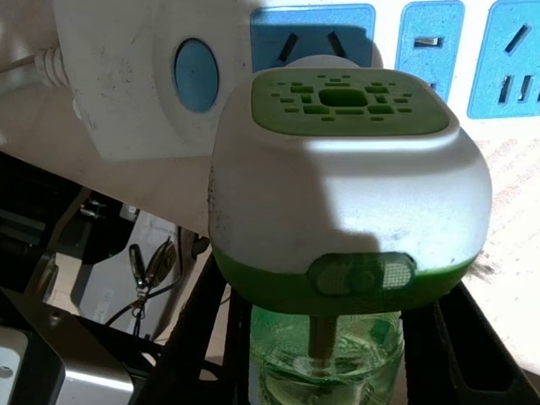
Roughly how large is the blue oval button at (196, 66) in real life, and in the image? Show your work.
Actual size: about 2.4 cm
Edge pixels: (196, 39), (196, 112)
Size in the image = 112 - 39 = 73 px
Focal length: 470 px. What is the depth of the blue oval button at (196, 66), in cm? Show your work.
Distance from the camera = focal length * actual size / size in the image = 470 * 2.4 / 73 = 15.5 cm
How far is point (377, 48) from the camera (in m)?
0.163
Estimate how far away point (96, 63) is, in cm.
15.8
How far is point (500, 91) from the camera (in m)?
0.177
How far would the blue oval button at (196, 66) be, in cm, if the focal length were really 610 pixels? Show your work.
Distance from the camera = focal length * actual size / size in the image = 610 * 2.4 / 73 = 20.1 cm
